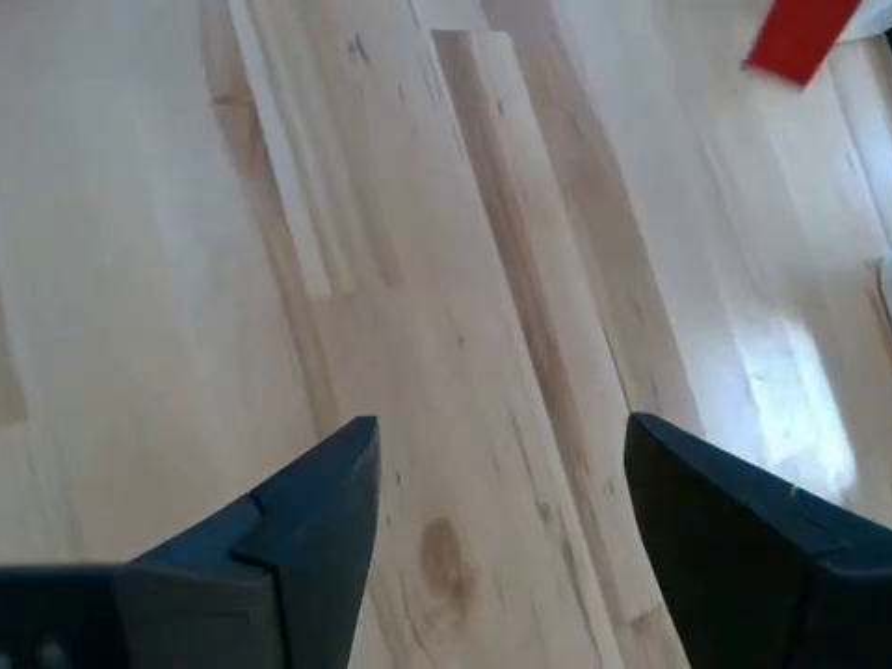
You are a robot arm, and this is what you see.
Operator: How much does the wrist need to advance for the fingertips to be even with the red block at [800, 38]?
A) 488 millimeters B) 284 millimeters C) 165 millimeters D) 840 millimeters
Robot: C) 165 millimeters
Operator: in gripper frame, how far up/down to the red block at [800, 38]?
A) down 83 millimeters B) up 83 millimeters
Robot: B) up 83 millimeters
